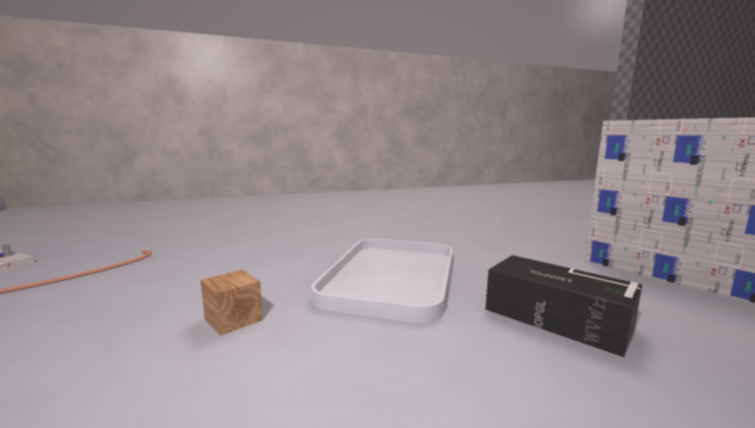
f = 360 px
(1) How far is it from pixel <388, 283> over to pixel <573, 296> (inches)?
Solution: 7.1
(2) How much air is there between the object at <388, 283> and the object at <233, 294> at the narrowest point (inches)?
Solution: 2.0
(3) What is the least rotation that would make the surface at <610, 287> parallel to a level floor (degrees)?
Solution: 0
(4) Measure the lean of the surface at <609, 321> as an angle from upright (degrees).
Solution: 0
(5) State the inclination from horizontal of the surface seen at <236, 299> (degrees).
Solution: 90
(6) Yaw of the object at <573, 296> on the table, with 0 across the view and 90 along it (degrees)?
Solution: 42
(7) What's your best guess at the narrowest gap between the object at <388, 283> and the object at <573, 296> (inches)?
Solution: 1.5
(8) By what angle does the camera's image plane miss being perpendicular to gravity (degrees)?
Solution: 78
